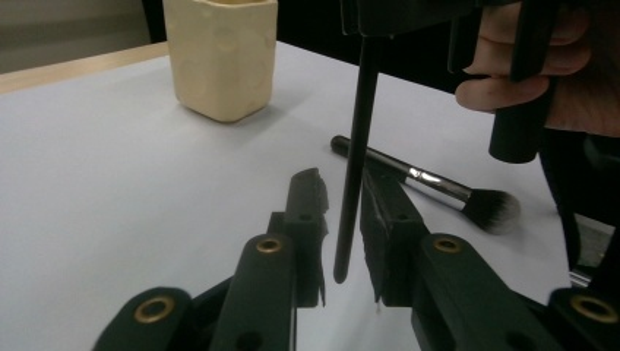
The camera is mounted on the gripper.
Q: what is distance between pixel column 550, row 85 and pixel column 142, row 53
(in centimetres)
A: 51.7 centimetres
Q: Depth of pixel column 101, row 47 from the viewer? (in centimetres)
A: 136.4 centimetres
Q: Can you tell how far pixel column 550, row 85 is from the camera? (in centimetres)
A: 17.3 centimetres
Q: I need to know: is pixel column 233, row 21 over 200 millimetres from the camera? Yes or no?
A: yes
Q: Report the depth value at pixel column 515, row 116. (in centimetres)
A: 17.8 centimetres
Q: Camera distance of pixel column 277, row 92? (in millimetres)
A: 390 millimetres
